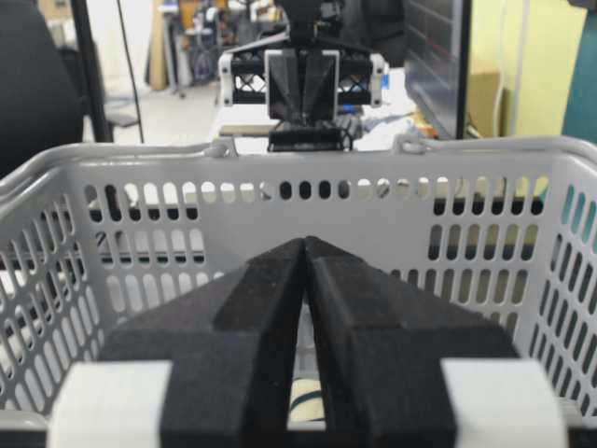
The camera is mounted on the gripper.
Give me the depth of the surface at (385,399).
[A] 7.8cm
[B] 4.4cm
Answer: [A] 7.8cm
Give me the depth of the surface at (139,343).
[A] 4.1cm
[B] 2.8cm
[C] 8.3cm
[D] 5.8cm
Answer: [C] 8.3cm
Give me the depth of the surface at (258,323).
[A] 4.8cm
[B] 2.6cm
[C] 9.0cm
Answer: [C] 9.0cm
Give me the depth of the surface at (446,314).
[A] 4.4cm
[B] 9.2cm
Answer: [B] 9.2cm
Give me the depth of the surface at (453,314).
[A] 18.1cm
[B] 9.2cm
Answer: [B] 9.2cm
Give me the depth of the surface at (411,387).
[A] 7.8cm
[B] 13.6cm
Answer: [A] 7.8cm
